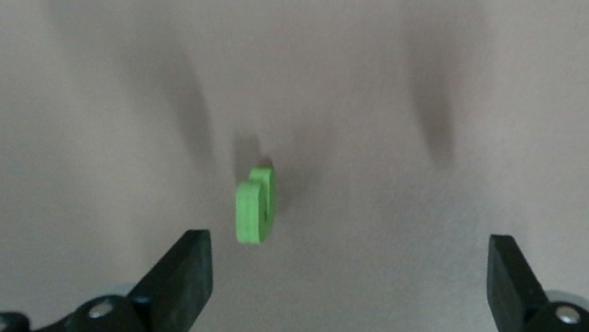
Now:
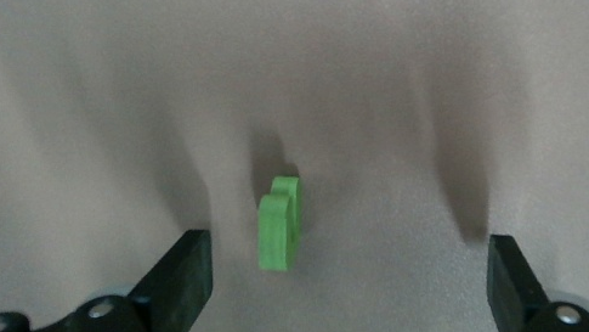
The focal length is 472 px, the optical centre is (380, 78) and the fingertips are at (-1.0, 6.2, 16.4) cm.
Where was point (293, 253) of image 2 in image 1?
[266, 229]
